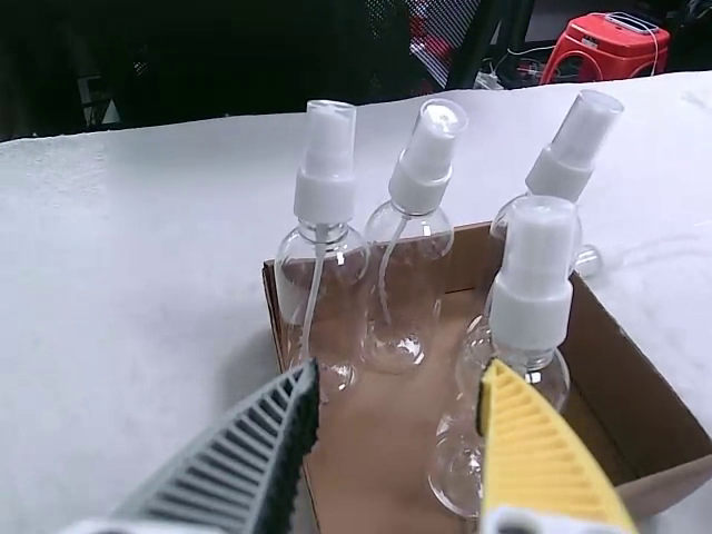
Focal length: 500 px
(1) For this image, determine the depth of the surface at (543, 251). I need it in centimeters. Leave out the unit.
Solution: 13.6
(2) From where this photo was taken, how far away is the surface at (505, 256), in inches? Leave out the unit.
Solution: 5.8
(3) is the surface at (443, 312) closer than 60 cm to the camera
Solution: Yes.
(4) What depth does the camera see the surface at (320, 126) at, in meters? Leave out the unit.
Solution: 0.175
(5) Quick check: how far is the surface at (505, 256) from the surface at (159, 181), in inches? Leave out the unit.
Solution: 13.4
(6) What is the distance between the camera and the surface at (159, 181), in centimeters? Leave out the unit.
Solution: 41.2
